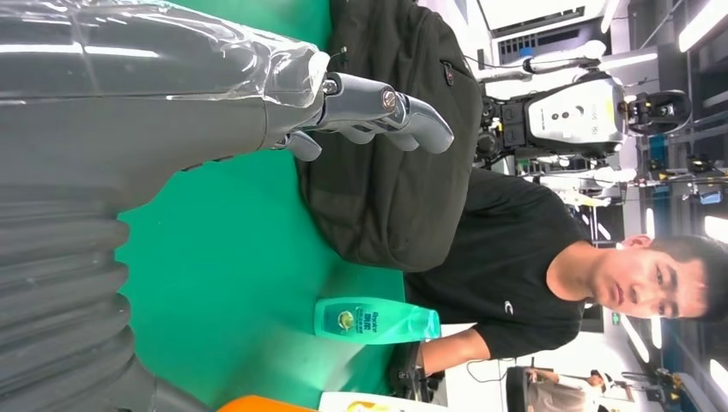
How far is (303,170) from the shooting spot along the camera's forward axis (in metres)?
0.456

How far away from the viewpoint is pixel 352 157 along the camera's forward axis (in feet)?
1.461

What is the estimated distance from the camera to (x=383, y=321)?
460 millimetres

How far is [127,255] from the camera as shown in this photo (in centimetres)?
26.2

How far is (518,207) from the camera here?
902mm

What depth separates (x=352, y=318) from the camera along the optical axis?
18.70 inches

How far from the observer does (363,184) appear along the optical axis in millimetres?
445
